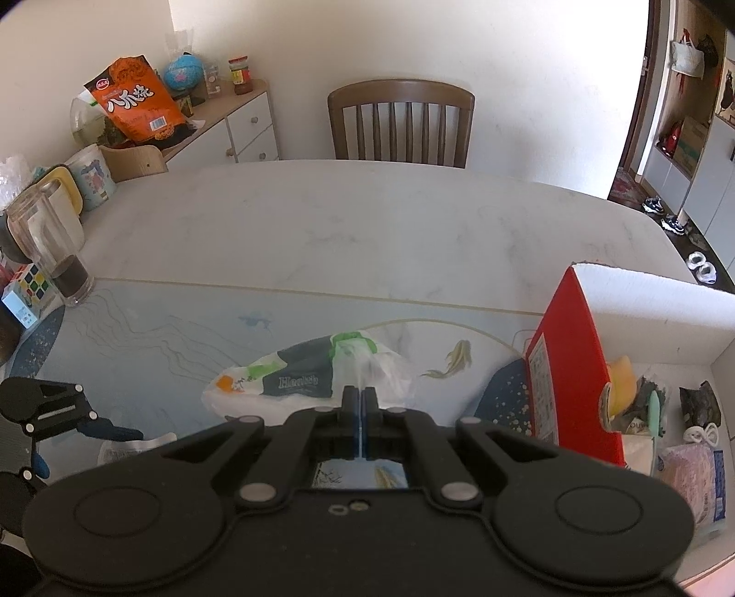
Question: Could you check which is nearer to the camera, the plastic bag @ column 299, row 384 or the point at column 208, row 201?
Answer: the plastic bag @ column 299, row 384

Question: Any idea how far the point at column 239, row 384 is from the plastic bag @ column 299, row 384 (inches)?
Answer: about 1.3 in

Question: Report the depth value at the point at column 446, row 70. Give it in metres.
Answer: about 0.836 m

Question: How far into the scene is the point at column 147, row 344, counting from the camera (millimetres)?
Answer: about 311 mm

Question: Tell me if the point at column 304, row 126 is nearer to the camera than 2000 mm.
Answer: yes

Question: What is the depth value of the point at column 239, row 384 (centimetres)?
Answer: about 16.2 cm

